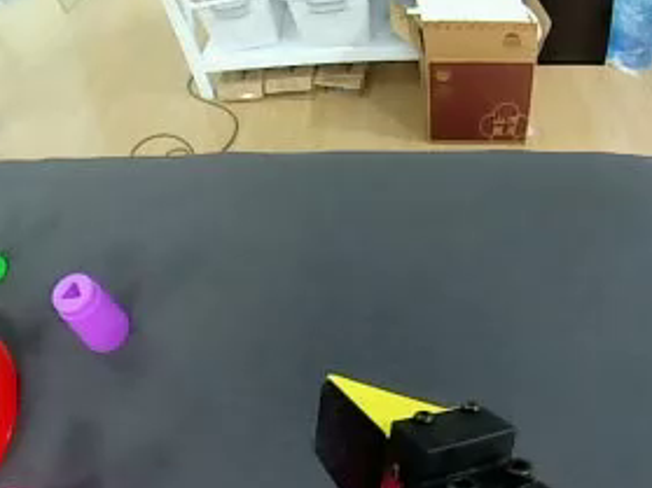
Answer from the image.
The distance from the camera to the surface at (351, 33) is 1.55 m.
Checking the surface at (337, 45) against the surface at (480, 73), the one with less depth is the surface at (480, 73).
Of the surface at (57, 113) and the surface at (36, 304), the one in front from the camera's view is the surface at (36, 304).
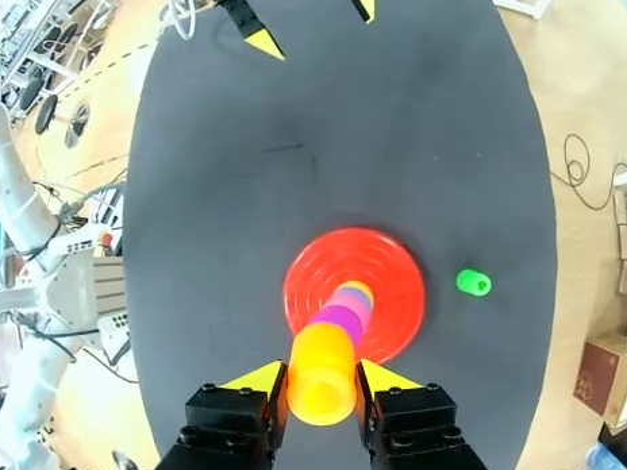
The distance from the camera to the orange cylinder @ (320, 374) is 0.10 m.
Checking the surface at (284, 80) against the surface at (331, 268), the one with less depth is the surface at (331, 268).
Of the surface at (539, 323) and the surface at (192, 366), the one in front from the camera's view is the surface at (539, 323).
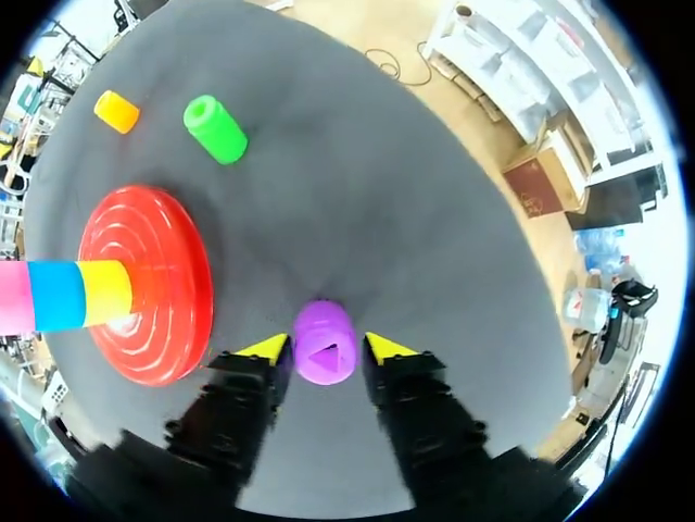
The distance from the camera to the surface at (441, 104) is 0.91 m.
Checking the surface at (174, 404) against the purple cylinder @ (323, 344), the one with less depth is the purple cylinder @ (323, 344).
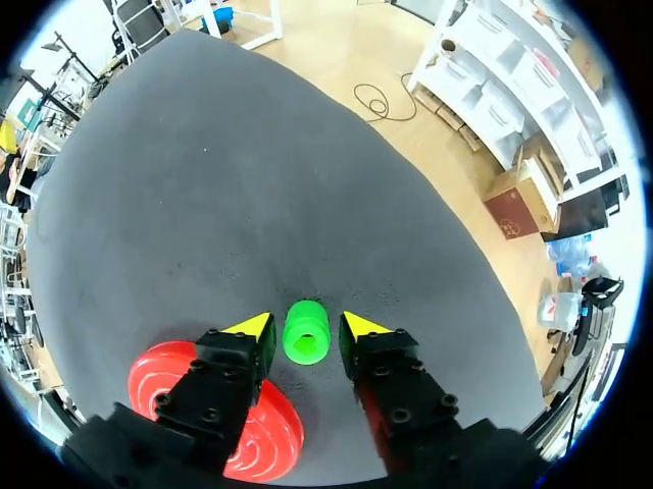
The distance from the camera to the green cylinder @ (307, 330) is 0.10 m.
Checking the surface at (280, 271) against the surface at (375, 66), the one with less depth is the surface at (280, 271).
